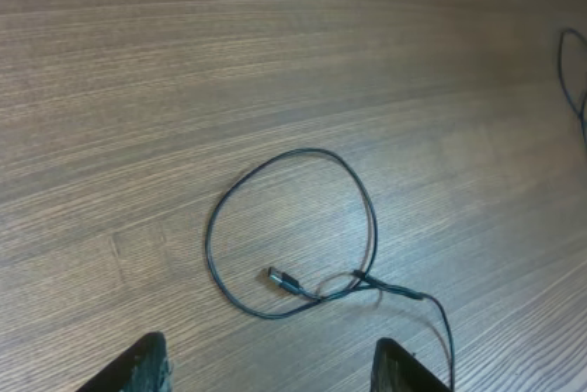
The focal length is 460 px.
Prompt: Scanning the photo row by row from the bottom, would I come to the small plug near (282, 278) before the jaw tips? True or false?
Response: false

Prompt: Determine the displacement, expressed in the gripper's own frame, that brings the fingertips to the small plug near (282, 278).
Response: right 0.6 cm / down 15.9 cm / forward 24.4 cm

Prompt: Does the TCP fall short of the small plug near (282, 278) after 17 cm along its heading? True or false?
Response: true

